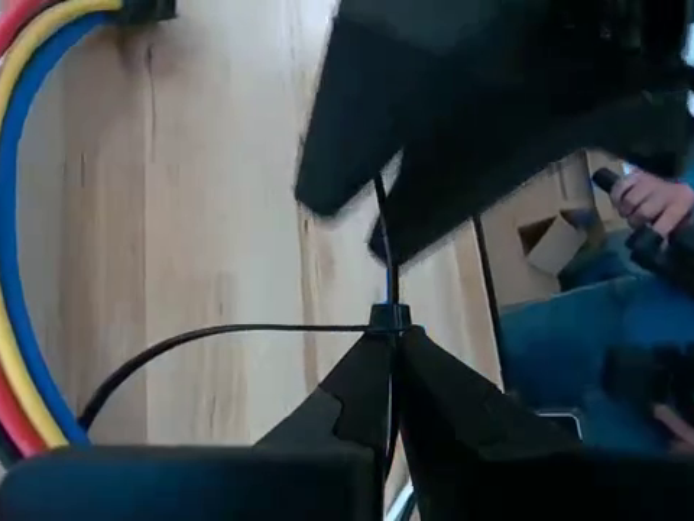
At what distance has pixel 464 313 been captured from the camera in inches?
14.83

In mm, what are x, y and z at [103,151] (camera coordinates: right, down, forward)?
(-87, -39, 165)

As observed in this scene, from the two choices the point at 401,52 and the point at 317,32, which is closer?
the point at 401,52

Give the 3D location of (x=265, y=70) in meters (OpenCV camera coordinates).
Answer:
(-0.044, -0.101, 0.249)

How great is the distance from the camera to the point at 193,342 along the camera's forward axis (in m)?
0.175

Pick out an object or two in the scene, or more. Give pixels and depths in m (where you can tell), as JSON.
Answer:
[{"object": "thin black zip tie", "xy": [226, 329]}, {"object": "wooden tabletop", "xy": [197, 190], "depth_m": 0.195}]

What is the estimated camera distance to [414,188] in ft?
0.389

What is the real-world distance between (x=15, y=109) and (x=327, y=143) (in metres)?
0.110

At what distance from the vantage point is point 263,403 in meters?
0.195

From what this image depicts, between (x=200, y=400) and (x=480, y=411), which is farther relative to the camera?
(x=200, y=400)

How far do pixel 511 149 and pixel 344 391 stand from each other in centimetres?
7.3

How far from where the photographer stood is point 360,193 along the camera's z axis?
9.2 centimetres

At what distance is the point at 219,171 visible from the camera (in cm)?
20.7

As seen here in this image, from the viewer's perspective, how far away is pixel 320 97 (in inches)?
3.71

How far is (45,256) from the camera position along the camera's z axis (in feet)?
0.465

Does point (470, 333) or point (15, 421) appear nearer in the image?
point (15, 421)

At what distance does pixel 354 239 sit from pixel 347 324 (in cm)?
5.4

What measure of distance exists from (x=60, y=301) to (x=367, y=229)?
0.602 feet
